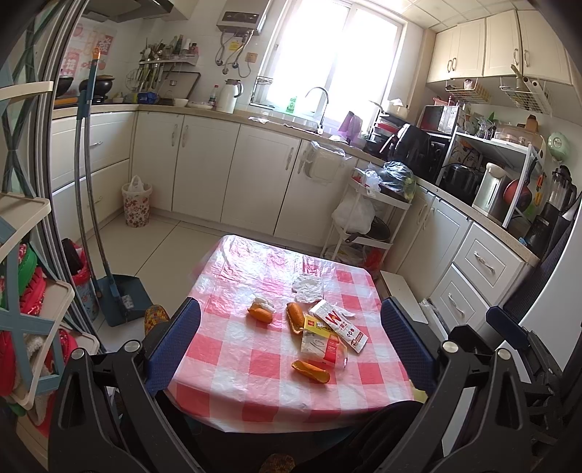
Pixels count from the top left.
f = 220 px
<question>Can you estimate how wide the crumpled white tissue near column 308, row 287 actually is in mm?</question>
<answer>The crumpled white tissue near column 308, row 287 is approximately 81 mm in width.</answer>
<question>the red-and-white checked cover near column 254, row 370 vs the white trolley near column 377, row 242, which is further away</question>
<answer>In this photo, of the red-and-white checked cover near column 254, row 370 and the white trolley near column 377, row 242, the more distant one is the white trolley.</answer>
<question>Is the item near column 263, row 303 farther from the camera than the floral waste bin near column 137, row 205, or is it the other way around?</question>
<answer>Between the floral waste bin near column 137, row 205 and the item near column 263, row 303, the one that lies farther from the camera is the floral waste bin.</answer>
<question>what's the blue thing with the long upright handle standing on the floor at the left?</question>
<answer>It looks like a long-handled dustpan.</answer>
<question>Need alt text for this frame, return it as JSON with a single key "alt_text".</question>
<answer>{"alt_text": "Wrist-camera view of a kitchen with pale cabinets, a bright window and a checked tablecloth with a few small items on it, with dark gripper parts in the foreground."}</answer>
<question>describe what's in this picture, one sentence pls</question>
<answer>A kitchen with pale cabinets and cluttered counters surrounds a table with a checked cloth and a few small items on it, with black gripper parts reaching in from the bottom.</answer>
